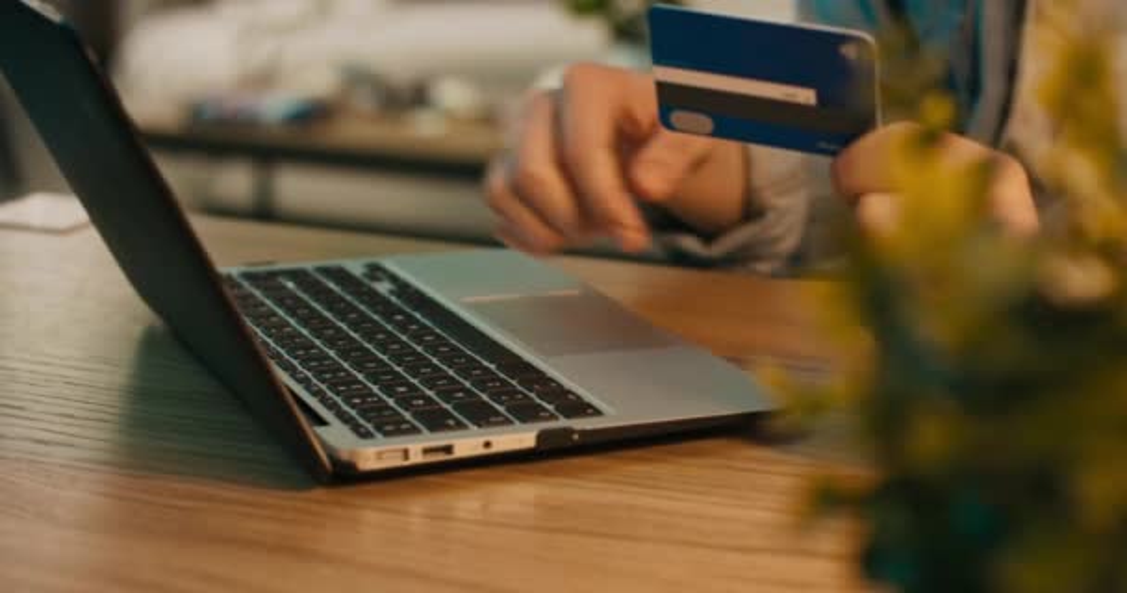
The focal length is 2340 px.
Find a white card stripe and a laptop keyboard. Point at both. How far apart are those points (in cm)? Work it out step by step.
White card stripe: pixel (738, 86), depth ≈ 93.8 cm
Laptop keyboard: pixel (392, 353), depth ≈ 91.1 cm
Gap across the image ≈ 17.3 cm
Depth gap = 93.8 - 91.1 = 2.7 cm
Total distance = √(gap across the image² + depth gap²) = √(17.3² + 2.7²) = 17.5 cm
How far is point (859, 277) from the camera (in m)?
0.540
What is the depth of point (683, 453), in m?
0.861
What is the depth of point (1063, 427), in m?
0.528
